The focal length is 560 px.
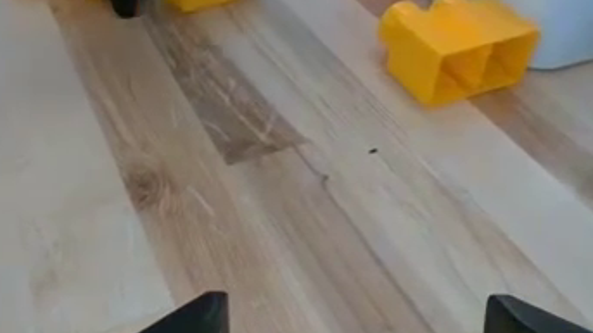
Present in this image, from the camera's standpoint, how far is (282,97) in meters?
0.289

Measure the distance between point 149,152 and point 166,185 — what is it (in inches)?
0.92

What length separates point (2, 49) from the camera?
0.309 m

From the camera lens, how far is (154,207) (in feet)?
0.753

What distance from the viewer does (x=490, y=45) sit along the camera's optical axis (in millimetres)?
281

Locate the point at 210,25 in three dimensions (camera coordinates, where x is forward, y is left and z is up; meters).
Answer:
(0.337, 0.050, 0.081)

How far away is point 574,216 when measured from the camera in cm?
23.8

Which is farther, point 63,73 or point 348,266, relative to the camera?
point 63,73

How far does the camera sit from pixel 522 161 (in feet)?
0.859

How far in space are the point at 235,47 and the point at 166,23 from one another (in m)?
0.047

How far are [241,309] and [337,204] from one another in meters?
0.065

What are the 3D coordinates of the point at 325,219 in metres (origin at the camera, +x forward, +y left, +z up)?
(0.229, -0.012, -0.022)

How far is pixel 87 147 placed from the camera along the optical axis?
0.254 meters

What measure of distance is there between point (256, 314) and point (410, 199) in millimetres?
86

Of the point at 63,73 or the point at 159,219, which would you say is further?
the point at 63,73

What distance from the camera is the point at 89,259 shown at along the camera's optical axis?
0.685 feet

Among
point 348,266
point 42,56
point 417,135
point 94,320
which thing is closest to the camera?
point 94,320

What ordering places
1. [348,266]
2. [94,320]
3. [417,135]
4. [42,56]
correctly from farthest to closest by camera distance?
[42,56]
[417,135]
[348,266]
[94,320]

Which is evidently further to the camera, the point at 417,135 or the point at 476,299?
the point at 417,135

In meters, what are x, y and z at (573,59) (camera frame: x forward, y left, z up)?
(0.315, -0.153, 0.059)

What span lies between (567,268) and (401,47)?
13.7cm

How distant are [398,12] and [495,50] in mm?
53

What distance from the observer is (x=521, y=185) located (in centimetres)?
25.0
